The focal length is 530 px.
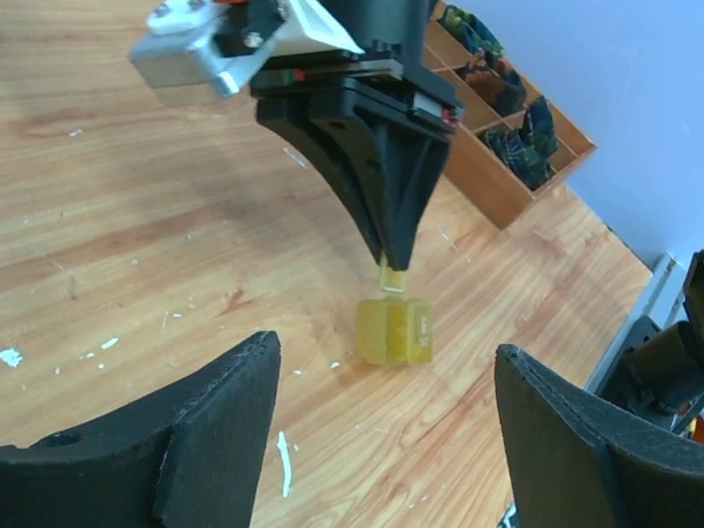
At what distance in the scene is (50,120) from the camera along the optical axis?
0.340 metres

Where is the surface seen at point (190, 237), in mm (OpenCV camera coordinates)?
(-100, -16, 334)

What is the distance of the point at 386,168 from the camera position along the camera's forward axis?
0.861 ft

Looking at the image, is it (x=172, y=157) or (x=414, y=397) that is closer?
(x=414, y=397)

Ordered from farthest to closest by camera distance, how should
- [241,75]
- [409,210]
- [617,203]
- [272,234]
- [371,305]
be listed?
[617,203], [272,234], [371,305], [409,210], [241,75]

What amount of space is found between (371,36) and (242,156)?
7.26 inches

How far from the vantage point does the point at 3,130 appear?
0.319 meters

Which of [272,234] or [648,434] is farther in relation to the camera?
[272,234]

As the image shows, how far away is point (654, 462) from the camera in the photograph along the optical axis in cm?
6.3

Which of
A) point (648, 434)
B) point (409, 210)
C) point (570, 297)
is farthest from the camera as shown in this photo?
point (570, 297)

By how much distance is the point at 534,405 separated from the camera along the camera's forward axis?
0.104 m

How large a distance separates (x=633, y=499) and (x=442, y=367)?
309 mm

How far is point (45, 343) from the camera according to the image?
255 millimetres

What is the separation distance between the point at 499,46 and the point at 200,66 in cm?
60.2

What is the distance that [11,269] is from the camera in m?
0.270

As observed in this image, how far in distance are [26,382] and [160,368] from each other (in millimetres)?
57

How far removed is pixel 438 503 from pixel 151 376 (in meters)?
0.174

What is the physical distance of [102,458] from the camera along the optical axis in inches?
2.48

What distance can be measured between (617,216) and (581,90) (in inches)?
7.29

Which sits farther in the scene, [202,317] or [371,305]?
[371,305]

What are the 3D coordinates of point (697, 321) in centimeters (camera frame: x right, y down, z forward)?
(27.0, 4.5, 38.7)

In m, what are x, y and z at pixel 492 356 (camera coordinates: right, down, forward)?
(0.108, 0.072, 0.396)

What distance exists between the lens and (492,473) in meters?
0.326
